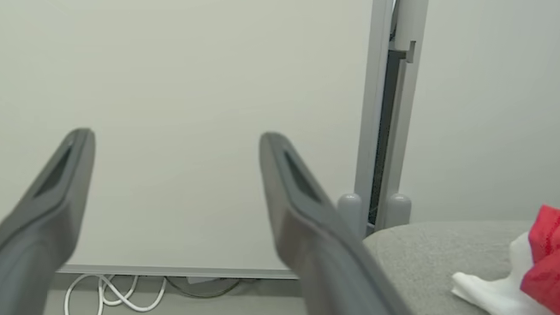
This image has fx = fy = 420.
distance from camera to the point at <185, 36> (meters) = 0.62
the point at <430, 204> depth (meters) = 0.79
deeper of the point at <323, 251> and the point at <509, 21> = point at <509, 21>
